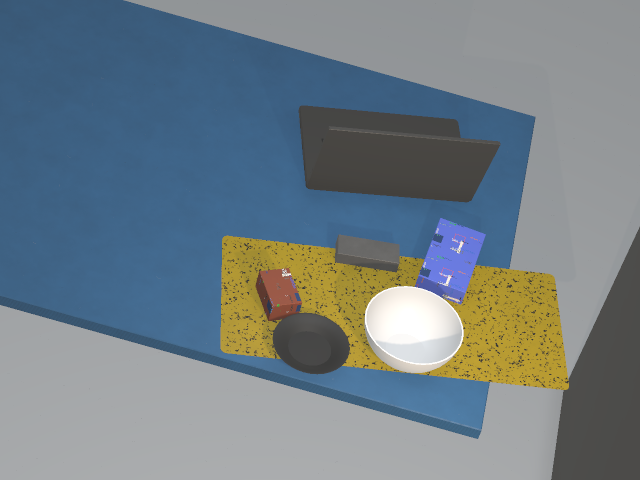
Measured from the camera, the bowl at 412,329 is 3.81 meters away.
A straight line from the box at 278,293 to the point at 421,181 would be 0.44 meters long.
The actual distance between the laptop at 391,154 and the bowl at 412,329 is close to 0.36 meters.
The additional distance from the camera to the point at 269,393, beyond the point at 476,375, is 0.96 meters.
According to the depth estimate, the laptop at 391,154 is 3.91 meters from the camera.
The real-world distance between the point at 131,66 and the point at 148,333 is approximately 0.71 meters.
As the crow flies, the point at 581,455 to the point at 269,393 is 0.78 meters.
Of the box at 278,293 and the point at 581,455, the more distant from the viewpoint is the point at 581,455.
